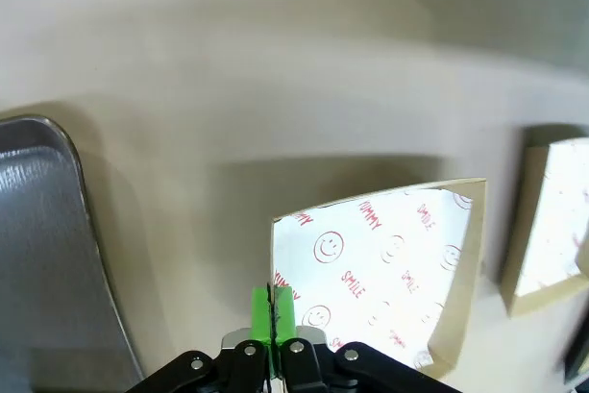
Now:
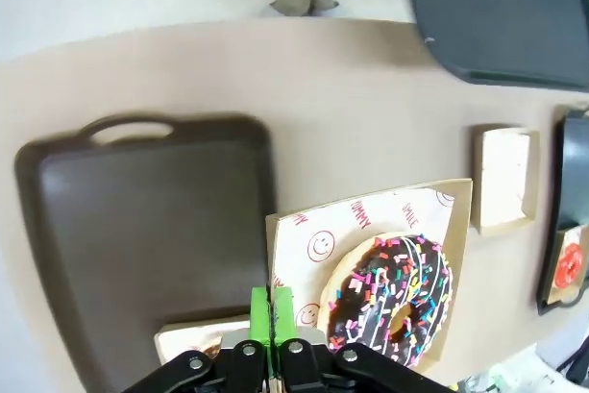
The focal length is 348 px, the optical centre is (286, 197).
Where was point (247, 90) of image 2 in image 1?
[64, 64]
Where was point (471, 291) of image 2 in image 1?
[481, 373]
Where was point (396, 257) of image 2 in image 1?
moved
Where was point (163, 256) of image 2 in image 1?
[1, 323]
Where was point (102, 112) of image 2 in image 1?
out of view
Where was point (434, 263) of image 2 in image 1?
moved
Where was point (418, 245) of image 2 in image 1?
moved
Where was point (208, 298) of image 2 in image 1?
[67, 380]
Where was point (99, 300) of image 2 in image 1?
out of view
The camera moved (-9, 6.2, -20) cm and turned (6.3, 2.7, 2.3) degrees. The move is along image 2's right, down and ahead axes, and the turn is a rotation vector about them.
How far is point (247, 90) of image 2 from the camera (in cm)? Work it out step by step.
In image 1: (64, 64)
Lens distortion: too large to triangulate
Estimated depth ~ 35.4 cm
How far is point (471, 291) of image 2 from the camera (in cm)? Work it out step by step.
In image 1: (481, 373)
Lens distortion: too large to triangulate
Estimated depth ~ 48.2 cm
